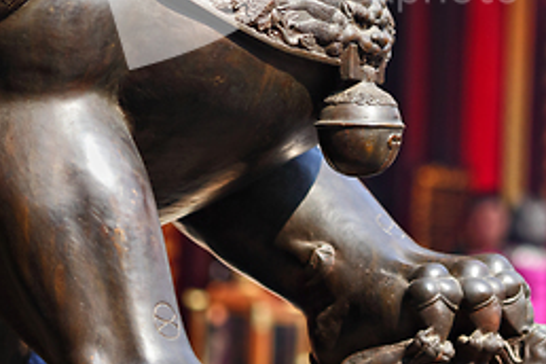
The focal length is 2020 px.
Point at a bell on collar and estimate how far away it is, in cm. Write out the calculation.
Position in the image: (360, 130)
Opposite edges: (358, 174), (362, 81)
Apparent size = sqrt((362 - 358)^2 + (174 - 81)^2) = 93 px
Physical size: about 13.0 cm
Depth = focal length * physical size / apparent size = 2020 * 13.0 / 93 = 282.4 cm
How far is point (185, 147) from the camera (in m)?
2.829
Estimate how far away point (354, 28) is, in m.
2.839
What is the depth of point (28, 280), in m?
2.655
